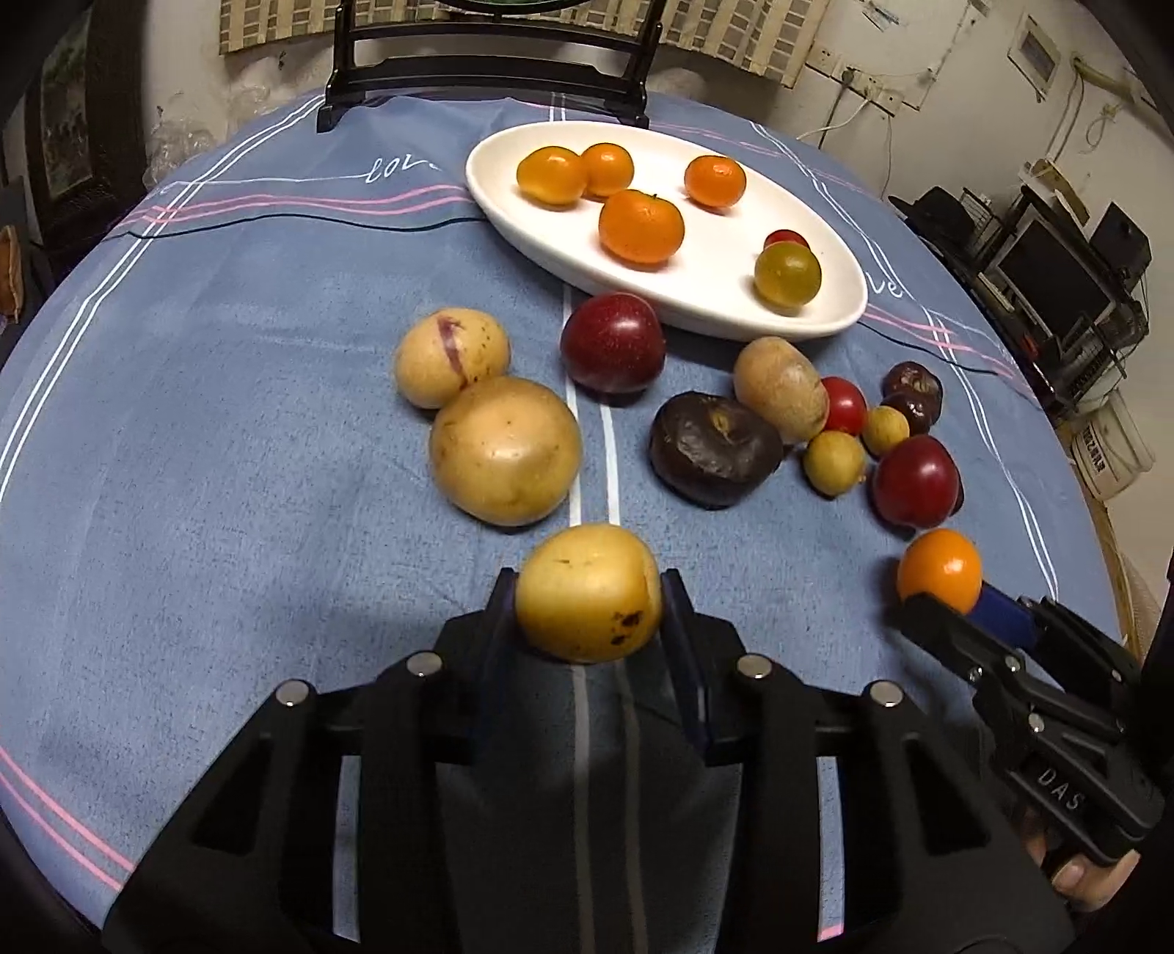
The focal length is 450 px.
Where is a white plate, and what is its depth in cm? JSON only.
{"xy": [703, 289], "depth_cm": 22.0}
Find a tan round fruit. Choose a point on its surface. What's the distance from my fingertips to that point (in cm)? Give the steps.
Where the fingertips would meet: pixel (586, 582), depth ≈ 13.1 cm
Tan round fruit: pixel (588, 588), depth ≈ 9.5 cm
Ahead = object depth - fingertip depth = 9.5 - 13.1 = -3.6 cm
Right of the fingertips ≈ 0.1 cm
Down from the fingertips ≈ -0.8 cm
Distance = √(ahead² + right² + down²) = √((-3.6)² + 0.1² + (-0.8)²) = 3.7 cm
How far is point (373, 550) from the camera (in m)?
0.121
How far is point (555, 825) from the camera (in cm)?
8.8
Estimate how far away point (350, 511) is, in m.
0.125
